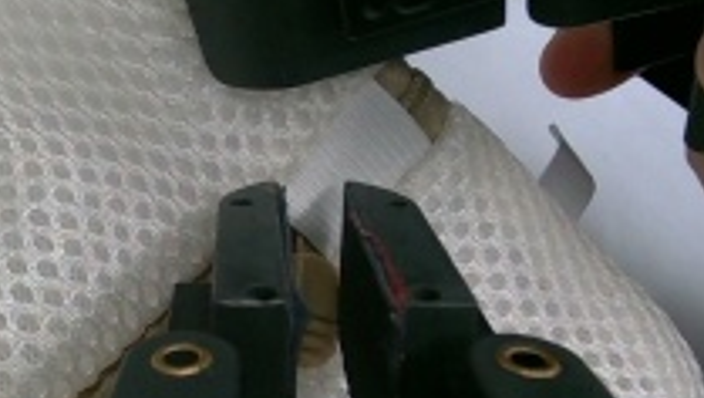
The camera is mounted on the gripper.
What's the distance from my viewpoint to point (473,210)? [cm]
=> 16.1
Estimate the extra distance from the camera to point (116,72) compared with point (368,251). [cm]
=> 4.8
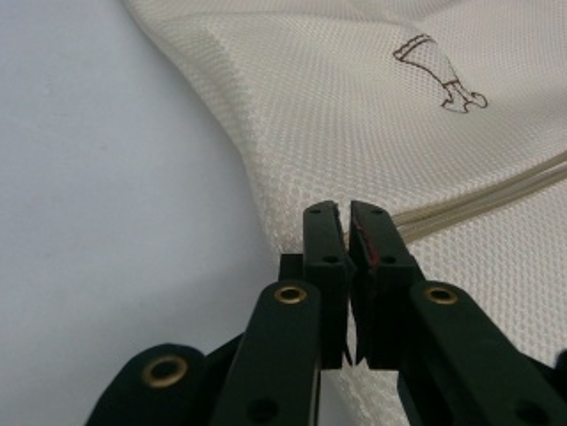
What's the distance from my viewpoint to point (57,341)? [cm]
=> 14.7
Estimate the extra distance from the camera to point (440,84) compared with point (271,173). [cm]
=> 8.9
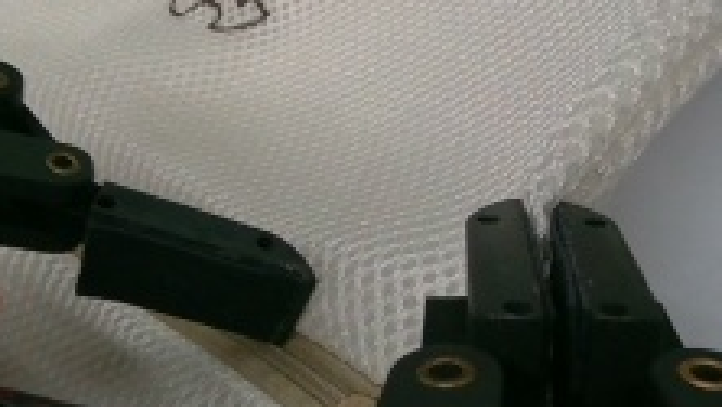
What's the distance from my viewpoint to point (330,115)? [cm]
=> 20.9
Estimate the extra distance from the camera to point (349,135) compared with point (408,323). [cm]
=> 7.2
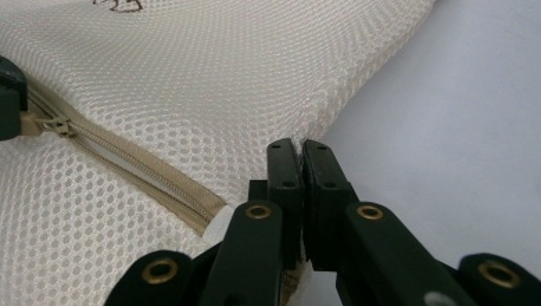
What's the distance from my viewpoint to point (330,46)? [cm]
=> 16.4
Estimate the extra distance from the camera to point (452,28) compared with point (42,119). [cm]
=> 6.2
